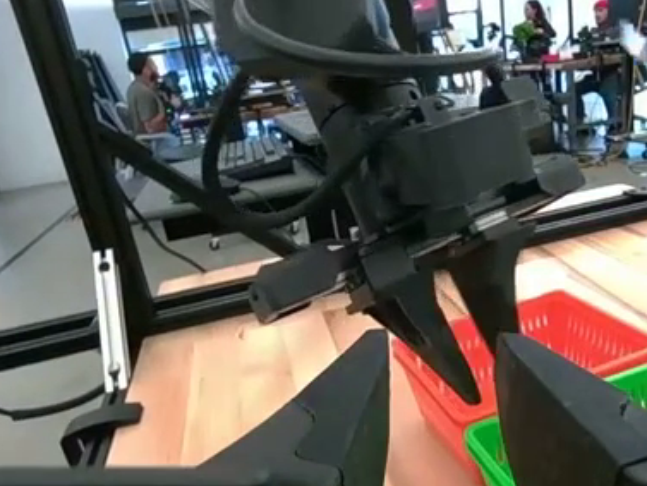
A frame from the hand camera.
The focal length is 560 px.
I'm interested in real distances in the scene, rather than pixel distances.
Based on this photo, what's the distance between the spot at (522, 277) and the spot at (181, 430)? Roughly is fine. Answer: Around 39 centimeters.
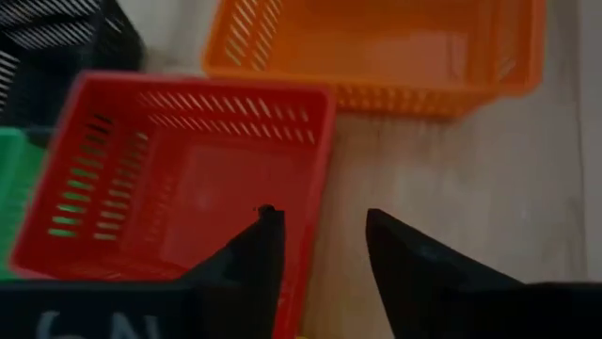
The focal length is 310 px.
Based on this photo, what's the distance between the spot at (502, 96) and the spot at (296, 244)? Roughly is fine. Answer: Around 13 centimeters.
